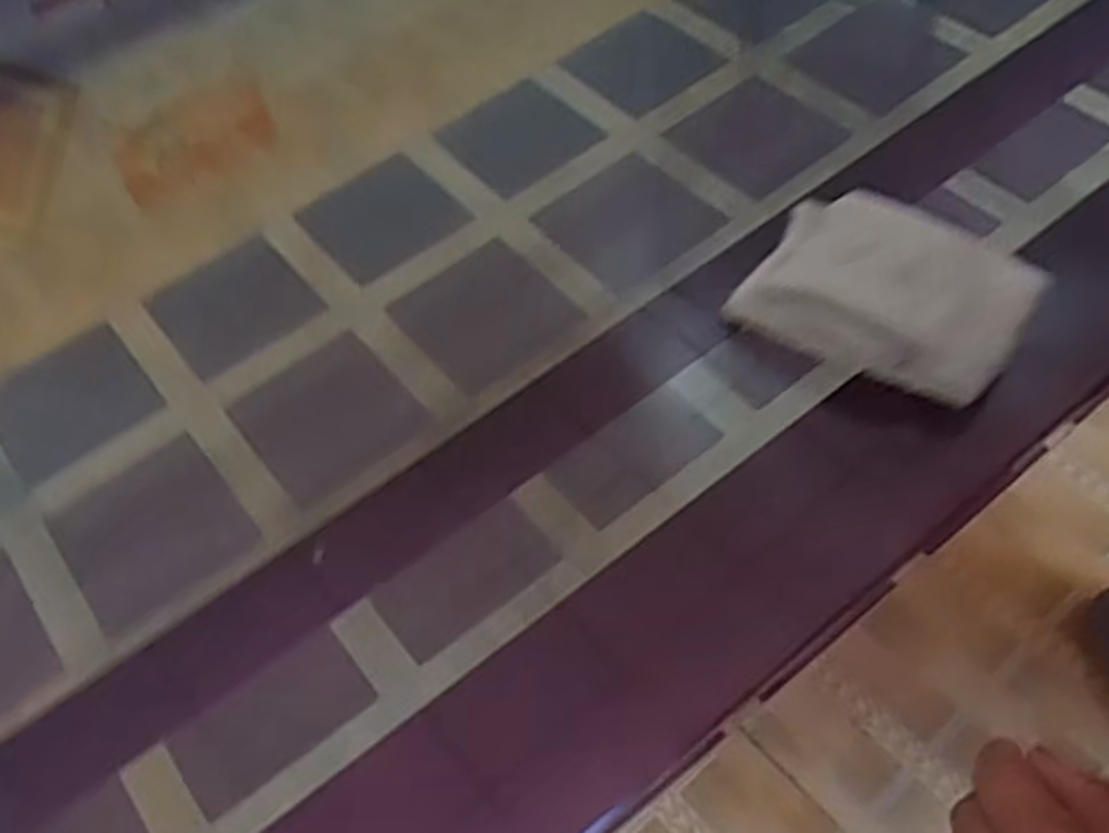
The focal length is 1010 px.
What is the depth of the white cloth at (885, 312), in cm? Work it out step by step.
Edges: (777, 245), (1014, 349)
Physical span ≈ 10.7 cm
Span in pixels = sqrt((1014 - 777)^2 + (349 - 245)^2) = 259 px
Distance = focal length * physical span / span in pixels = 1010 * 10.7 / 259 = 41.7 cm
